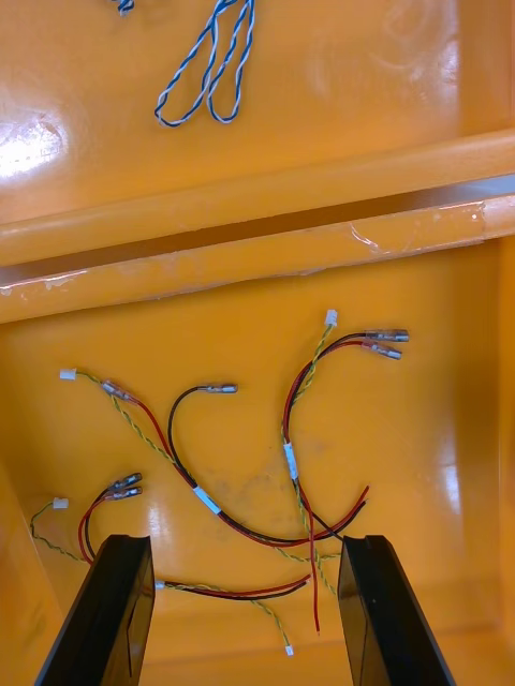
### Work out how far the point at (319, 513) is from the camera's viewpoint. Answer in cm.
26.4

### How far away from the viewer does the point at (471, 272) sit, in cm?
22.1

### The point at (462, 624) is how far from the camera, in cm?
28.9

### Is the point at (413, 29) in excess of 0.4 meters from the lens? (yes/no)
No.

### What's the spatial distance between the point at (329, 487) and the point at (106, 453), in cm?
13.7

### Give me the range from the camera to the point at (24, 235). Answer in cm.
15.7

